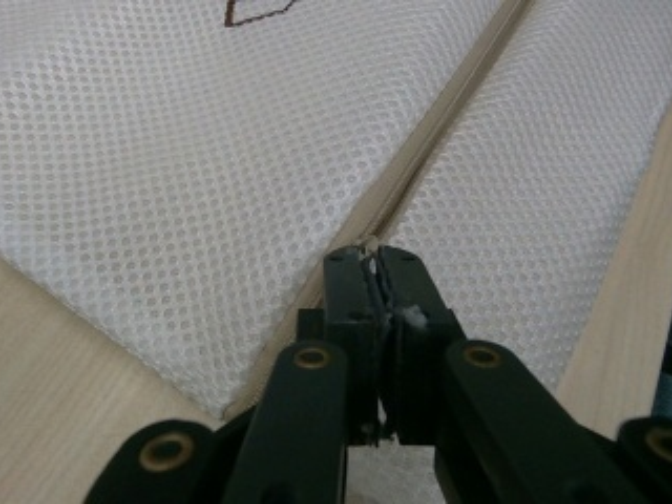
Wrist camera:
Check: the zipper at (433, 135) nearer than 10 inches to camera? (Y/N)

Y

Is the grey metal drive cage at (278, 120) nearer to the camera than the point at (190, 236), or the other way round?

not visible

